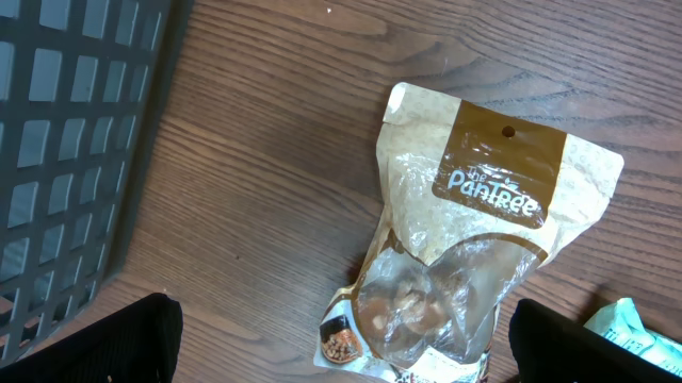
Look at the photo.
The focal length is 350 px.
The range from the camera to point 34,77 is 158 millimetres.
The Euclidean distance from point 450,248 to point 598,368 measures 170 millimetres.
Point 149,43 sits 228 millimetres from the camera.
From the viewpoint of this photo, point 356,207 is 275 millimetres away.
